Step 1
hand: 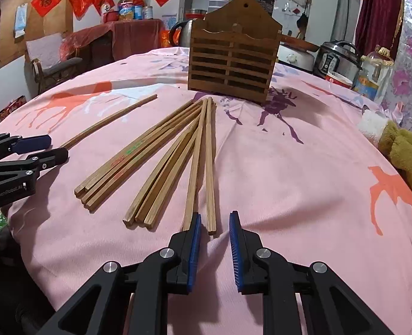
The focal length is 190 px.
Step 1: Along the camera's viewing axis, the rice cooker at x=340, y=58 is 0.599 meters out.
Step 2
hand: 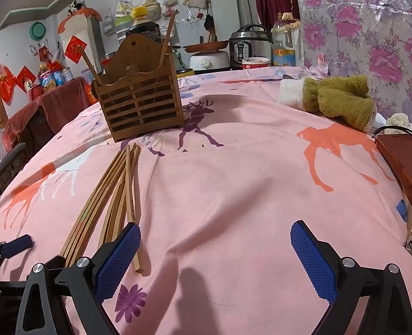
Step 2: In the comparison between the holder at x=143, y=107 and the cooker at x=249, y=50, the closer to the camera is the holder.
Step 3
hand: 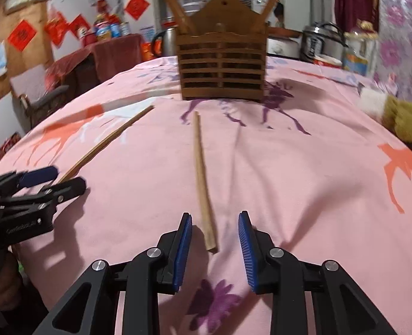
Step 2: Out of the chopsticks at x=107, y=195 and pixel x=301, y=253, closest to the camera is pixel x=301, y=253.
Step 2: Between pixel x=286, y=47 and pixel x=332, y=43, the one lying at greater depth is pixel x=286, y=47.
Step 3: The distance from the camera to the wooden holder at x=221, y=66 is 0.258 meters.
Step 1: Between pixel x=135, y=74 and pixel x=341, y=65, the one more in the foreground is pixel x=135, y=74.
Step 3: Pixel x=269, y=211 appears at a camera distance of 0.127 meters.
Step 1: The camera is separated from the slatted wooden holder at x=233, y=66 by 0.267 meters.
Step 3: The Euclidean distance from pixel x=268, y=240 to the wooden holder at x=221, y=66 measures 0.262 meters.
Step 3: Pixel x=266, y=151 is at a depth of 0.181 meters.
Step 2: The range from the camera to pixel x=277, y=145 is 0.225 meters.
